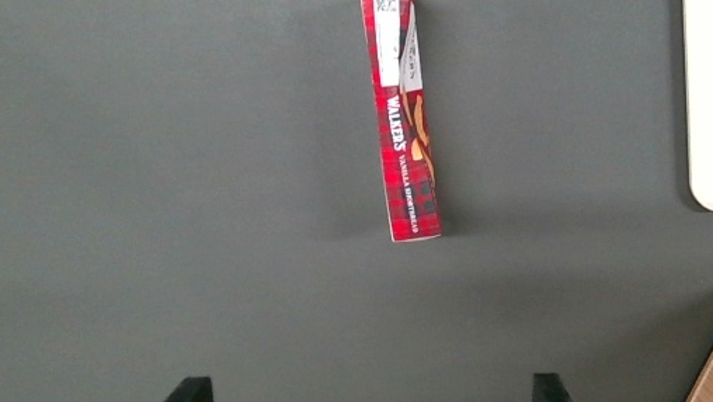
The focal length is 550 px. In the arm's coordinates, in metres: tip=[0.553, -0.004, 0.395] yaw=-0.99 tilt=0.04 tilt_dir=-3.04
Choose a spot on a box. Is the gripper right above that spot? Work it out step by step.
Box: at (403, 108)
Going straight down, the gripper lands at: (399, 197)
Gap right in the picture ≈ 0.004 m
Gap up in the picture ≈ 0.070 m
Picture right, in the arm's axes = (cos(yaw), sin(yaw)) = (cos(-0.99), sin(-0.99)) = (0.549, -0.836)
Picture up, in the arm's axes = (-sin(yaw), cos(yaw)) = (0.836, 0.549)
Move = gap right × picture right + gap up × picture up = 0.004 × (0.549, -0.836) + 0.070 × (0.836, 0.549) = (0.061, 0.035) m
Target = tip + move = (0.553, -0.004) + (0.061, 0.035) = (0.614, 0.031) m
Length of the move = √(0.061² + 0.035²) = 0.070 m
Lined up (within 0.02 m)? 0.070 ≥ 0.02, so no
